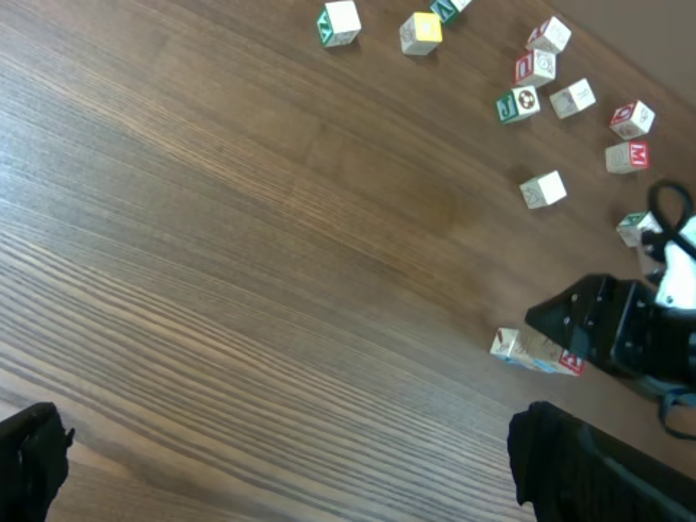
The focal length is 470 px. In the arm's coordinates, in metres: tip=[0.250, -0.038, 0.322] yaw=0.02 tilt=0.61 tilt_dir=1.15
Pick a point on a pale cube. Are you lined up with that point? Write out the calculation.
Pale cube: at (338, 22)
Going straight down, the gripper lands at: (184, 332)
Gap right in the picture: about 0.134 m
Gap up in the picture: about 0.297 m
Picture right, in the arm's axes = (cos(yaw), sin(yaw)) = (cos(0.02), sin(0.02)) = (1.000, 0.020)
Picture up, in the arm's axes = (-sin(yaw), cos(yaw)) = (-0.020, 1.000)
Move = gap right * picture right + gap up * picture up = 0.134 * (1.000, 0.020) + 0.297 * (-0.020, 1.000) = (0.128, 0.300) m
Target = tip + move = (0.250, -0.038) + (0.128, 0.300) = (0.378, 0.262) m
Distance to move = sqrt(0.128^2 + 0.300^2) = 0.326 m
Lined up (within 0.02 m)? 0.326 >= 0.02, so no
